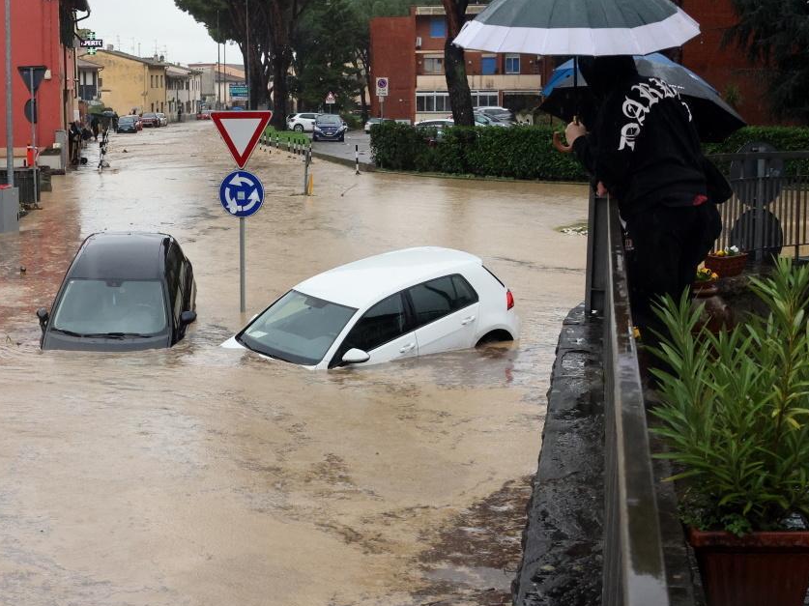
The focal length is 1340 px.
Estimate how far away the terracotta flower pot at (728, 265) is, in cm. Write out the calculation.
Endpoints: (704, 265), (746, 265)
Real span ≈ 34.1 cm
Span in pixels = 746 - 704 = 42 px
Distance = focal length * real span / span in pixels = 1340 * 34.1 / 42 = 1088.0 cm
